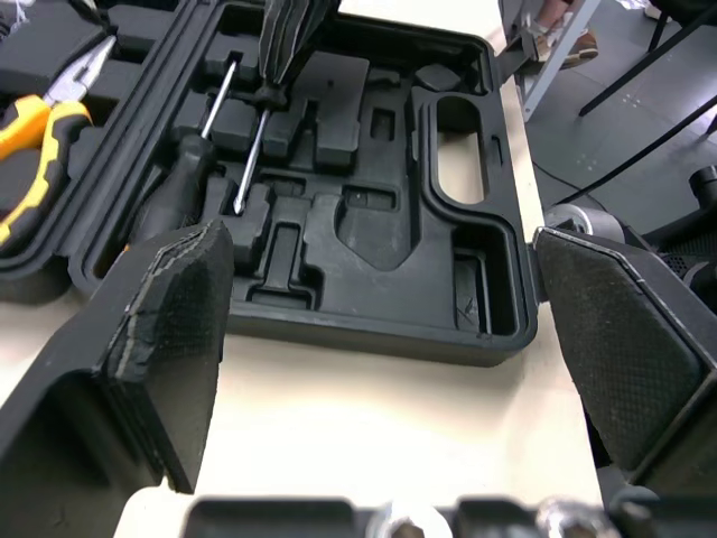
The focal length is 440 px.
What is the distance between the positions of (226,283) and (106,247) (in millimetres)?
120

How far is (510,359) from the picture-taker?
197 mm

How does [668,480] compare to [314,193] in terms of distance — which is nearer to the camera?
[668,480]

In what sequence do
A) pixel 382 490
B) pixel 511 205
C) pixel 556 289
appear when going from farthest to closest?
1. pixel 511 205
2. pixel 382 490
3. pixel 556 289

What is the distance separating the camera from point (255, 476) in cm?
15.9

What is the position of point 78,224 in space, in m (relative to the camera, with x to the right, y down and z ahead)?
(-0.120, -0.019, 0.187)

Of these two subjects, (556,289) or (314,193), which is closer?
(556,289)

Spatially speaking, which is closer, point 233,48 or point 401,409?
point 401,409

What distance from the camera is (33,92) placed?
0.765 feet

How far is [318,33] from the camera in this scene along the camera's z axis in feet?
0.797

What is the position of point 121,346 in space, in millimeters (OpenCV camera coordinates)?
(-31, 10, 56)

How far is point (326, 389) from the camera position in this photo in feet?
0.596

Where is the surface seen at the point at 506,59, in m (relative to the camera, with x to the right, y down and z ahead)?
(0.099, -0.141, 0.294)

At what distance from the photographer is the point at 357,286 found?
0.199 metres

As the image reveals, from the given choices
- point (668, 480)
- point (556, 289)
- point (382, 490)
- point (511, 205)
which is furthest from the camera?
point (511, 205)

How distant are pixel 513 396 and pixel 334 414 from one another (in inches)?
3.00

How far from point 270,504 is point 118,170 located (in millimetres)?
198

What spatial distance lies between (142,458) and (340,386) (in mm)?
125

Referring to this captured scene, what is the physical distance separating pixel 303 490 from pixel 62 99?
223mm

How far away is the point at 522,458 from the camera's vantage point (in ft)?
0.559

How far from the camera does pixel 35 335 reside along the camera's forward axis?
0.184 meters

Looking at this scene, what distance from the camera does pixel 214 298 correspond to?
8.2cm

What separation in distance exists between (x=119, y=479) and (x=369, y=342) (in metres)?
0.131
